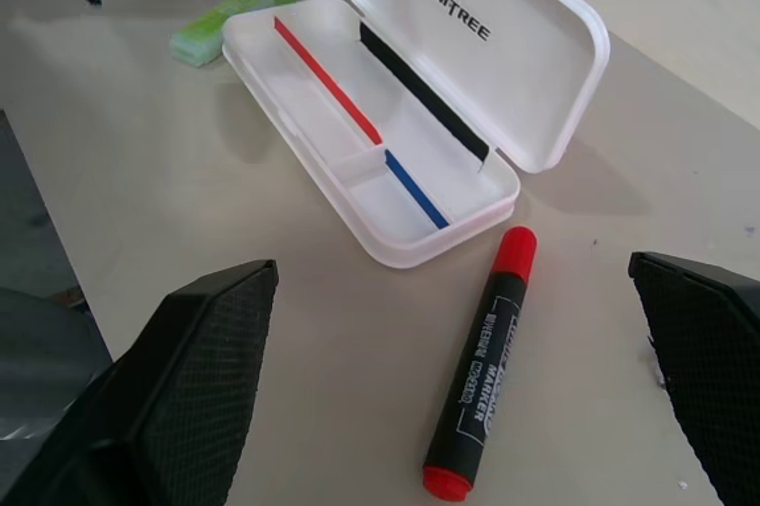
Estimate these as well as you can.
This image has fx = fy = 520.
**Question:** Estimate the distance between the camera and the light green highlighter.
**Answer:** Roughly 31.2 cm

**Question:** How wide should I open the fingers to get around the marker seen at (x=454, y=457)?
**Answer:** Roughly 1.7 cm

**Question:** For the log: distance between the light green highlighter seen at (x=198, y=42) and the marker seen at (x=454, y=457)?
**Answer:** Roughly 27.4 cm

